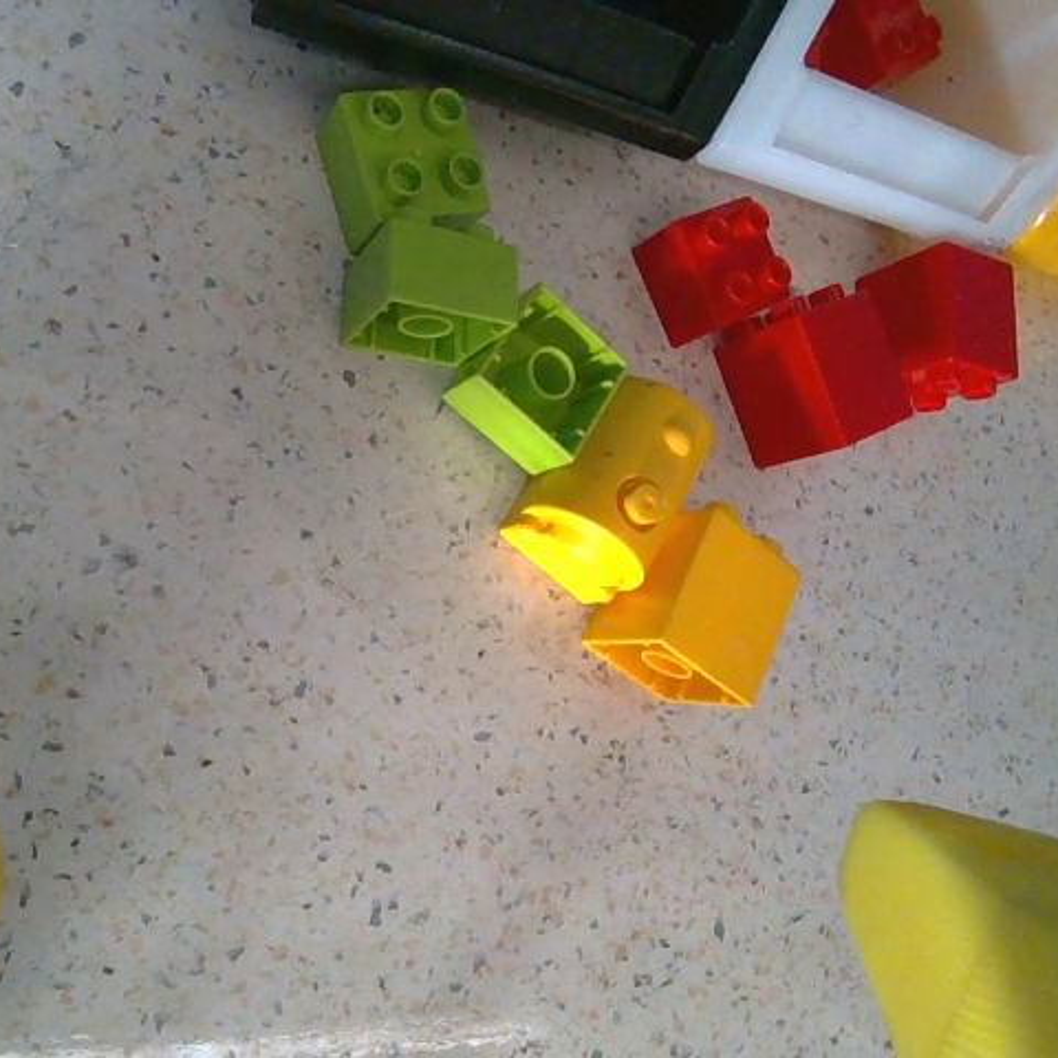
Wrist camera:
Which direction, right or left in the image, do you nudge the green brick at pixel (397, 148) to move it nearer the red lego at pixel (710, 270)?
right
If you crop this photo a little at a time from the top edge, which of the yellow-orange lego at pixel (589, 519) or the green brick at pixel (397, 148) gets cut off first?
the green brick
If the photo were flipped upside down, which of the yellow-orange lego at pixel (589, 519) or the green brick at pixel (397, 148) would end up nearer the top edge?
the yellow-orange lego
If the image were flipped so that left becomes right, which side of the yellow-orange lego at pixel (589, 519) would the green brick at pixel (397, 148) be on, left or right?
right
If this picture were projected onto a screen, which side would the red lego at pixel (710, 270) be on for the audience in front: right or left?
right
